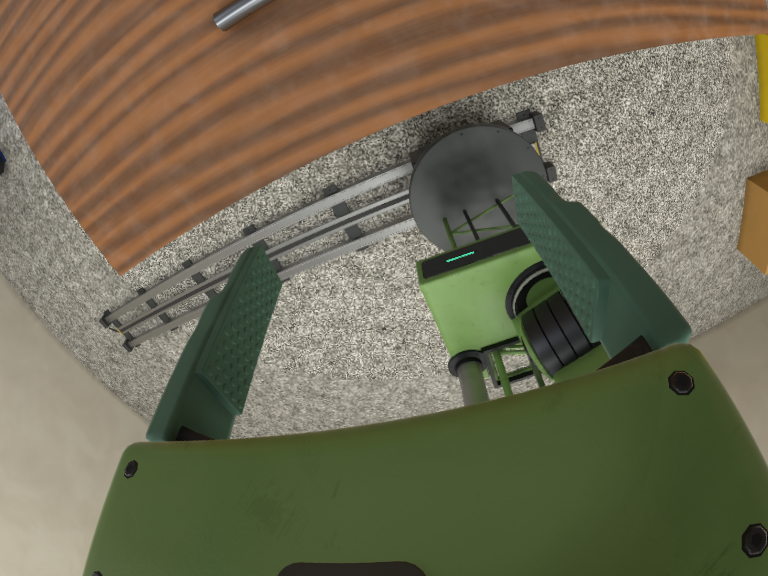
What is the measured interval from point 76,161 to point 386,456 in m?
0.808

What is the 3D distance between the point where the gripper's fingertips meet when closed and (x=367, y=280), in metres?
1.562

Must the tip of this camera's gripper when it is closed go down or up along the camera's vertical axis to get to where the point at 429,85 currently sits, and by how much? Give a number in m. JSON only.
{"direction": "up", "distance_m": 0.276}

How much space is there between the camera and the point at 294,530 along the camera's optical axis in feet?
0.128

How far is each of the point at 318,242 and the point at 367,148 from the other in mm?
474

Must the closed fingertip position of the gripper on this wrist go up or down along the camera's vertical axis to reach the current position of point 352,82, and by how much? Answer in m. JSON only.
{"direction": "up", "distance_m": 0.279}

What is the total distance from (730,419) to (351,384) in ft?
7.331

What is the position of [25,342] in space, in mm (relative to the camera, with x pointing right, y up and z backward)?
(-2580, -392, -1696)

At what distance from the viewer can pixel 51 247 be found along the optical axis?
1518 millimetres

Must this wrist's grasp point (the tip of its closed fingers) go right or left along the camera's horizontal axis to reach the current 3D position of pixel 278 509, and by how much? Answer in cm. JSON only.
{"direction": "left", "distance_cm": 1.6}

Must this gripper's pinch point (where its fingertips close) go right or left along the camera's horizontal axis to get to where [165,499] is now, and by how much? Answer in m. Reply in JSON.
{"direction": "left", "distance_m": 0.038}

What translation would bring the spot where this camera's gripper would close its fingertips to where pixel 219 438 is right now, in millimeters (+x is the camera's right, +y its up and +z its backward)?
(-50, -67, 50)

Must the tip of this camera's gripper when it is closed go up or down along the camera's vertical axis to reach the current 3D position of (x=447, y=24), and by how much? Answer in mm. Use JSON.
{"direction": "up", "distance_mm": 354}

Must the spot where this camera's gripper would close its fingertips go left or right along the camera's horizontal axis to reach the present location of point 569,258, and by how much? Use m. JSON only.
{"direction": "right", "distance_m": 0.048}

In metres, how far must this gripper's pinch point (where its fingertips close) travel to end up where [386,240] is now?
1.443

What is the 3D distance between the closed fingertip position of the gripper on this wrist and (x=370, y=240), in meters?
1.397

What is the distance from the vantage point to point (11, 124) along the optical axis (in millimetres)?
1049

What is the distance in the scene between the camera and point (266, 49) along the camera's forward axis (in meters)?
0.437

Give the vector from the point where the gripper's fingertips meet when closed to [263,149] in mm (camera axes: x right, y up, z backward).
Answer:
(-194, 199, -389)

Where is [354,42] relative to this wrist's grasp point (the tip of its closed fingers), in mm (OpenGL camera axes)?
(-44, 328, -294)
